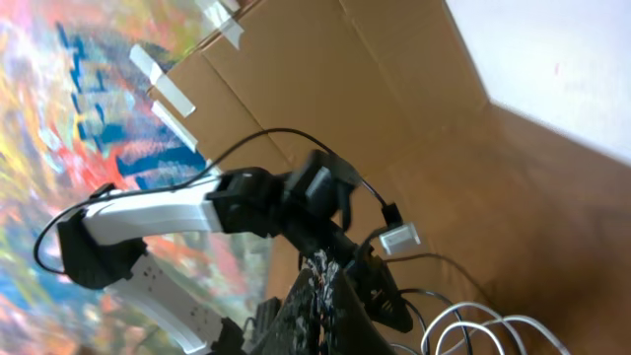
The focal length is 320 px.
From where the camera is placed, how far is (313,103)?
950 mm

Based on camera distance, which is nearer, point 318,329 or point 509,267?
point 318,329

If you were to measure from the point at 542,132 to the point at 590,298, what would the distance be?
41.5 centimetres

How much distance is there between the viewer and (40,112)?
0.96m

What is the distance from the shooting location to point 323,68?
35.61 inches

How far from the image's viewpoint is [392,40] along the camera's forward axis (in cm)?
87.0

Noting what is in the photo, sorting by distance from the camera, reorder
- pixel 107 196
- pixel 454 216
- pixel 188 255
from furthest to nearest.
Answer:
1. pixel 188 255
2. pixel 454 216
3. pixel 107 196

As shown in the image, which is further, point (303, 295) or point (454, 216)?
point (454, 216)

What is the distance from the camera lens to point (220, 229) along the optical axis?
0.38 meters

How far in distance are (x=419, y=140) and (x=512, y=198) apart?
419 millimetres

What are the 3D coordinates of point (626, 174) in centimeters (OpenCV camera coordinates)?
(51.1, -0.3, 51.6)

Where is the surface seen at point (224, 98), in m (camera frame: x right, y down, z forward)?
(-0.259, -0.228, 0.938)

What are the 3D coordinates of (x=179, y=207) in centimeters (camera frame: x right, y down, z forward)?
(-15.5, 3.7, 37.4)

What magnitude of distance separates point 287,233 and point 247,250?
867mm

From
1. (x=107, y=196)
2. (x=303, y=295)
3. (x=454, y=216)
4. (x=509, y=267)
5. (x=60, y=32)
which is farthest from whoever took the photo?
(x=60, y=32)

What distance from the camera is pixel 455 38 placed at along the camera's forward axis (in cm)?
86.5

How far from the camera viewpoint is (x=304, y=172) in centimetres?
36.6

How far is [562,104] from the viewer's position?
1.978ft

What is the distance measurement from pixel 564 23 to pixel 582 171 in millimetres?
263

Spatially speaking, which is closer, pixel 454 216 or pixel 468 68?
pixel 454 216

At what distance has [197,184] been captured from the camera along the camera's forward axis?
0.41 meters

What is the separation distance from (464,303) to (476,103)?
650 mm

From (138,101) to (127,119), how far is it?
73 millimetres
